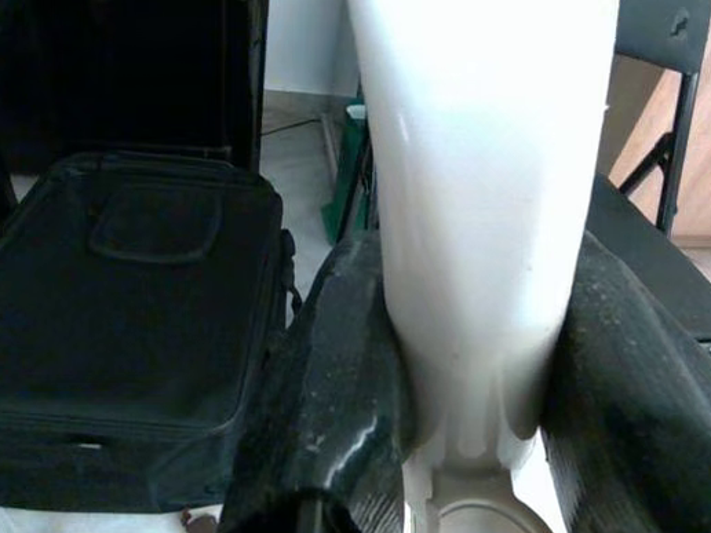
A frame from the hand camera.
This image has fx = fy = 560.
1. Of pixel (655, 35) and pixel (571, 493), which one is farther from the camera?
pixel (655, 35)
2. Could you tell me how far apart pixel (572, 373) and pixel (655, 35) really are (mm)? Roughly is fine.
roughly 764 mm
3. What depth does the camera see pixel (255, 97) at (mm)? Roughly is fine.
roughly 907 mm
